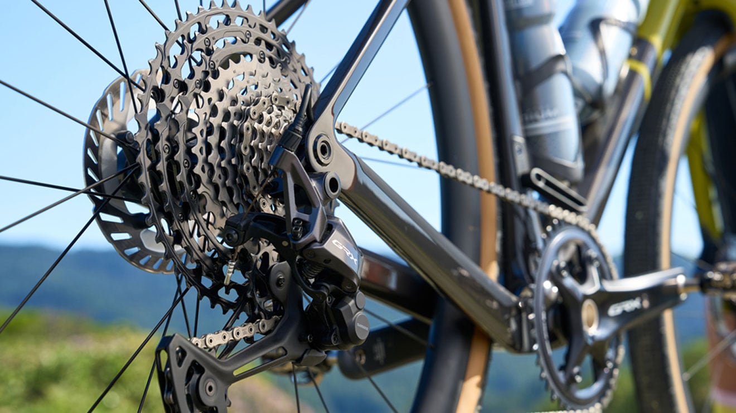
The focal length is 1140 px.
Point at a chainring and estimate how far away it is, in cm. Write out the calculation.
Position in the image: (572, 322)
Endpoints: (563, 225), (582, 409)
Size in the image = √((582 − 563)² + (409 − 225)²) = 185 px
Physical size ≈ 15.6 cm
Depth = focal length × physical size / size in the image = 1140 × 15.6 / 185 = 96.1 cm
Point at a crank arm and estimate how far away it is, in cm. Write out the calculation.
Position in the image: (621, 300)
Endpoints: (571, 311), (681, 288)
Size in the image = √((681 − 571)² + (311 − 288)²) = 112 px
Physical size ≈ 10.0 cm
Depth = focal length × physical size / size in the image = 1140 × 10.0 / 112 = 101.8 cm
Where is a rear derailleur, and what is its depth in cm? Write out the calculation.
Position in the image: (289, 286)
Endpoints: (211, 410), (337, 178)
Size in the image = √((337 − 211)² + (410 − 178)²) = 264 px
Physical size ≈ 16.7 cm
Depth = focal length × physical size / size in the image = 1140 × 16.7 / 264 = 72.1 cm
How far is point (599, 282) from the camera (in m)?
0.993
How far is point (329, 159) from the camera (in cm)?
74.7
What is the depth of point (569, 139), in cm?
101.0
